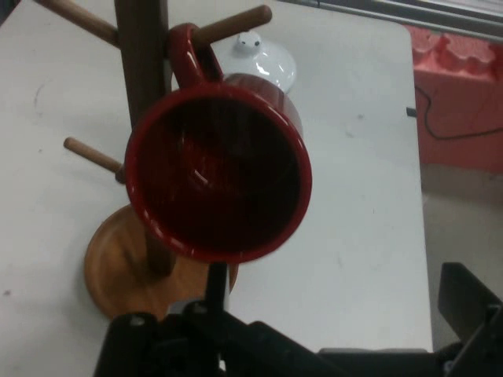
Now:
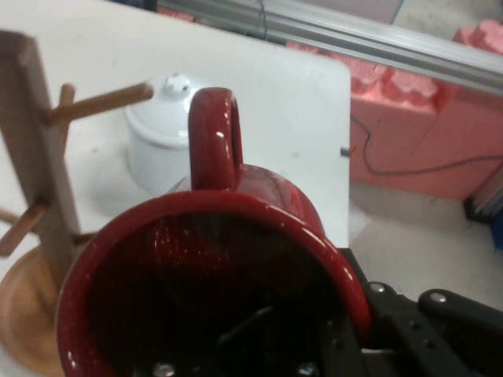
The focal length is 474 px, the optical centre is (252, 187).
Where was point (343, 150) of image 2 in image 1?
[409, 110]
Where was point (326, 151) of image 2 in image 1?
[391, 112]
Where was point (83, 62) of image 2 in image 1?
hidden
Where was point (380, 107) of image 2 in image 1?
[436, 78]
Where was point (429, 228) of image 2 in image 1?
[490, 203]
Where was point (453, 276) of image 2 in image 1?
out of view
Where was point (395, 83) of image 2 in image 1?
[451, 52]
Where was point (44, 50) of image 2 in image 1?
hidden
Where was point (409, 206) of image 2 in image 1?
[468, 181]
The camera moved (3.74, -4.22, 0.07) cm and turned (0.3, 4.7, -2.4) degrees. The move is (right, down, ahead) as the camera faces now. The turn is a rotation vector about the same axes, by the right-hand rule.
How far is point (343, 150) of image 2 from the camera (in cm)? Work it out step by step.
In image 1: (409, 110)
Lens distortion: small
Without the rotation = (409, 110) rotated by (-0.3, -4.7, 2.4) degrees = (370, 120)
Disparity in y = 120 - 150 = -30 px
Pixels from centre = 120 - 187 = -67 px
Depth = (focal length * move down - pixels from centre * move ahead) / disparity = (474 * (-4.22) - (-67) * 0.07) / (-30) = (-2000.28 - (-4.69)) / (-30) = -1995.59 / (-30) = 66.5 cm
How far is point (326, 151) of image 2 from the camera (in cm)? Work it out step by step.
In image 1: (391, 112)
Lens distortion: small
Without the rotation = (391, 112) rotated by (-0.3, -4.7, 2.4) degrees = (352, 121)
Disparity in y = 121 - 151 = -30 px
Pixels from centre = 121 - 187 = -66 px
Depth = (focal length * move down - pixels from centre * move ahead) / disparity = (474 * (-4.22) - (-66) * 0.07) / (-30) = (-2000.28 - (-4.62)) / (-30) = -1995.66 / (-30) = 66.5 cm
